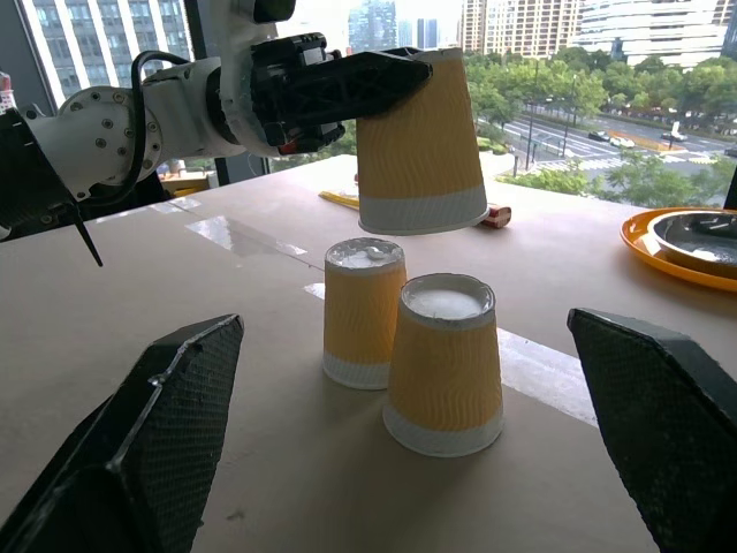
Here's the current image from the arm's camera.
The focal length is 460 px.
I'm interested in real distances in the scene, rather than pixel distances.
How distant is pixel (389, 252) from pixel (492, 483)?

around 148 mm

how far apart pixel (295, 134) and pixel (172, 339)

around 207 mm

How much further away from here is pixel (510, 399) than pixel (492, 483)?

around 51 mm

